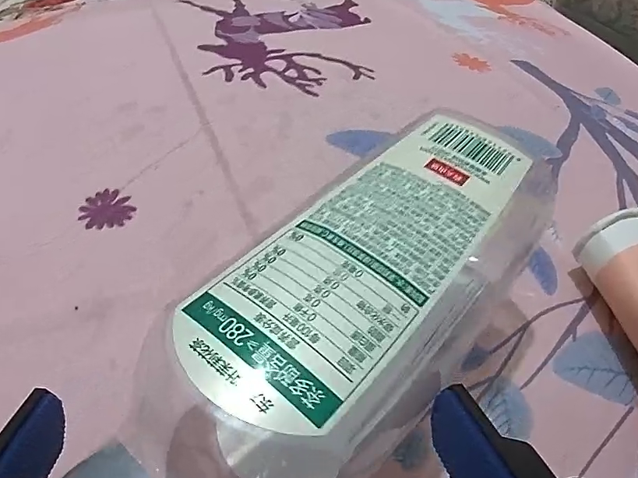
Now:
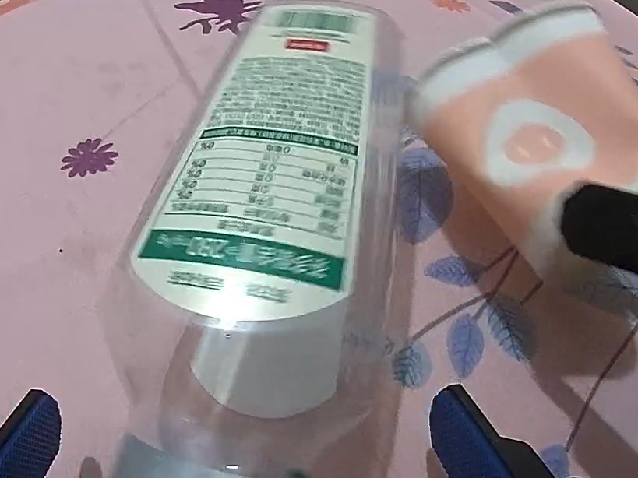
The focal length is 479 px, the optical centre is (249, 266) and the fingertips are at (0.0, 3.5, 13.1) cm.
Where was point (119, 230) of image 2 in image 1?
[131, 292]
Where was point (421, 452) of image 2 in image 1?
out of view
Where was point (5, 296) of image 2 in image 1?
[16, 349]
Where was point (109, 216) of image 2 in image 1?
[122, 276]
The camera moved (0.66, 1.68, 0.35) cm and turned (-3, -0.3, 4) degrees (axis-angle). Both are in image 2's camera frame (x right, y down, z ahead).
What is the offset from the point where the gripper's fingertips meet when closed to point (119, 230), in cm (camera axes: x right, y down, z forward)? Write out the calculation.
Match in image 1: (131, 292)
Lens distortion: small
Without the rotation = (131, 292) rotated by (3, 0.3, -4) degrees = (135, 275)
Disparity in y = 275 − 230 = 45 px
Pixels from centre = 275 − 266 = 9 px
Depth = (focal length × move down − pixels from centre × move ahead) ÷ disparity = (479 × 1.68 − 9 × 0.35) ÷ 45 = (804.72 − 3.15) ÷ 45 = 801.57 ÷ 45 = 17.8 cm
Right of the camera ≈ -5.0 cm
Down from the camera ≈ -1.4 cm
Offset = (right, down, depth) − fingertips = (-5.0, -1.4, 17.8) − (0.0, 3.5, 13.1) = (-5.0, -4.9, 4.7) cm
Between the fingers? no
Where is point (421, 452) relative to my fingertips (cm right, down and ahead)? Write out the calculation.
Match in image 1: out of view, so can't triangulate
Estimated depth ≈ 12.4 cm
Right of the camera ≈ 5.0 cm
Down from the camera ≈ 5.3 cm
Offset = (right, down, depth) − fingertips = (5.0, 5.3, 12.4) − (0.0, 3.5, 13.1) = (5.0, 1.8, -0.7) cm
Between the fingers? maybe
